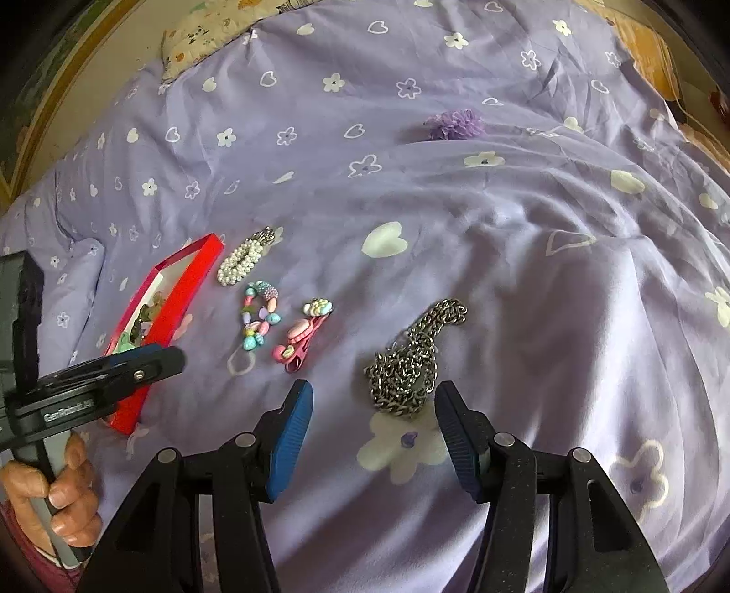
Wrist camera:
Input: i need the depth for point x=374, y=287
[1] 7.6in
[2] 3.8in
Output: 1
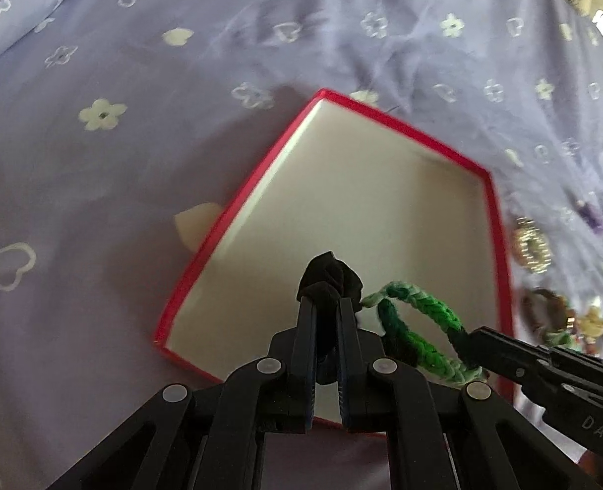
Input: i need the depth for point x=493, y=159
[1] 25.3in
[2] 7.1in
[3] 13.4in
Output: 3
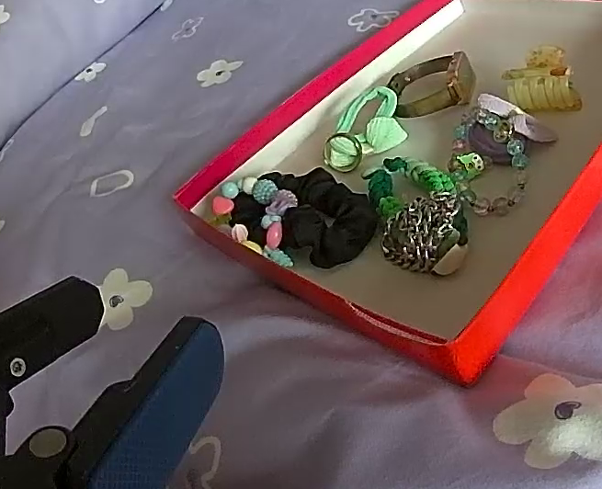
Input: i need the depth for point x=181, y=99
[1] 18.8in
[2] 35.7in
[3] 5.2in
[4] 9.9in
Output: 1
